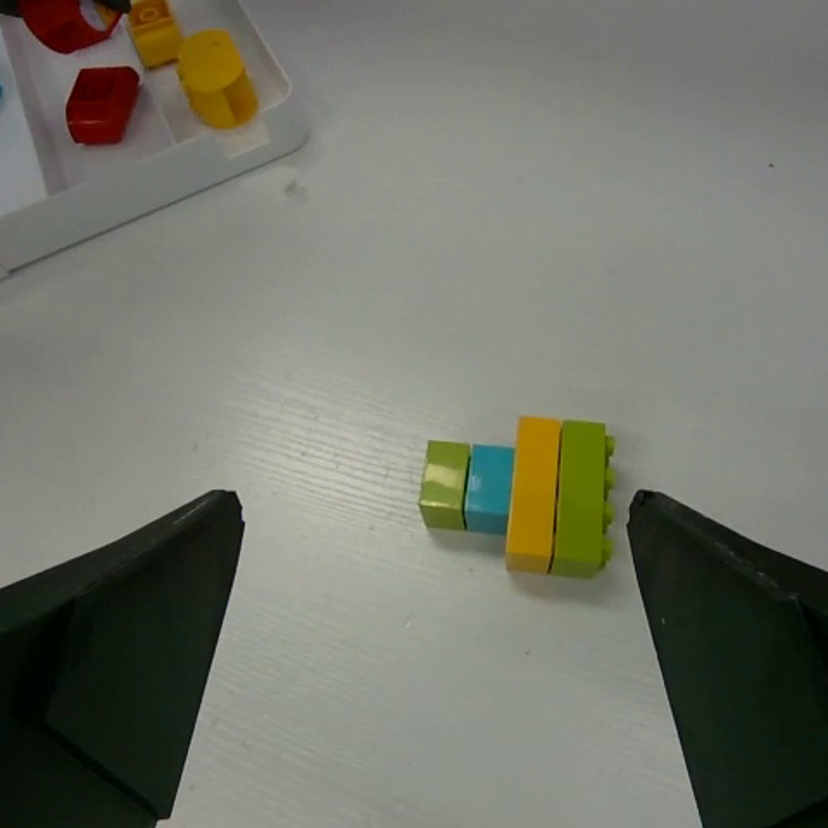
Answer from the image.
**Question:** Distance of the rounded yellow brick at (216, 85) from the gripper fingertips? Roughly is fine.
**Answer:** ~38 cm.

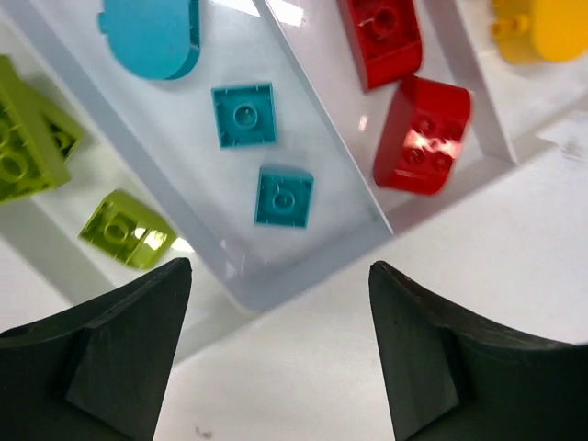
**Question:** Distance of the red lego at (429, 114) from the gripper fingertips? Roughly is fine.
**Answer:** ~11 cm.

